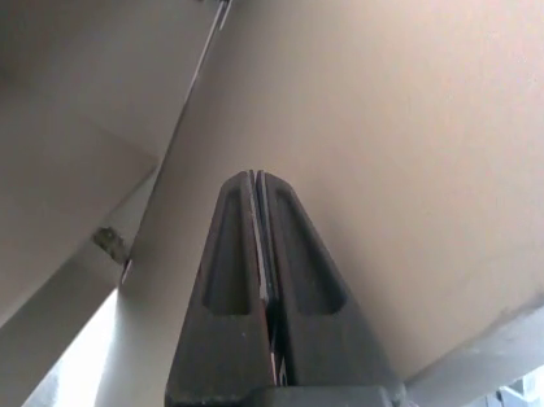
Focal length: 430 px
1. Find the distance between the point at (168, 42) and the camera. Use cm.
41.4 cm
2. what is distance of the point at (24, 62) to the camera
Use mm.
451 mm
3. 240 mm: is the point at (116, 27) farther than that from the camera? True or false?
true
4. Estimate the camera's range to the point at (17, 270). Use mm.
314 mm
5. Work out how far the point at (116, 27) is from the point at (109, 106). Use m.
0.092 m
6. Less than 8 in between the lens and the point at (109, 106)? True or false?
false
